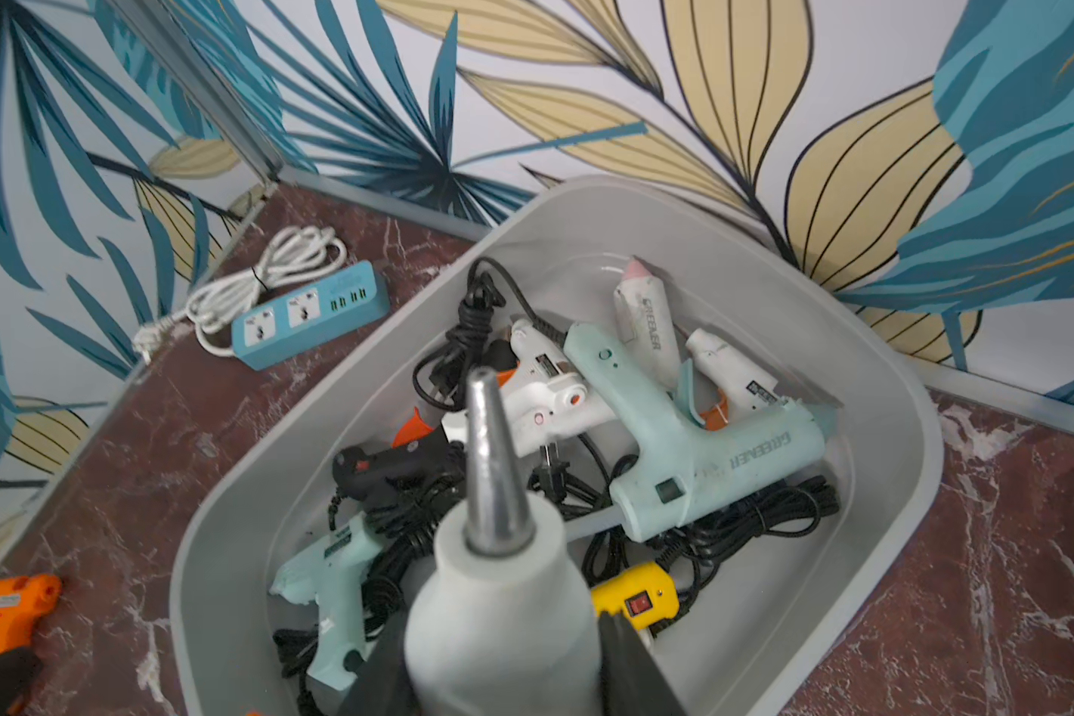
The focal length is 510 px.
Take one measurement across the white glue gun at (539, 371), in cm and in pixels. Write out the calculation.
Physical size: about 10.8 cm
Edges: (519, 318), (566, 438)
Size in the image = sqrt((566 - 519)^2 + (438 - 318)^2) = 129 px
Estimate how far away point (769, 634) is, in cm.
30.5
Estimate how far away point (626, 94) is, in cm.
34.9
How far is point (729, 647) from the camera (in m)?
0.326
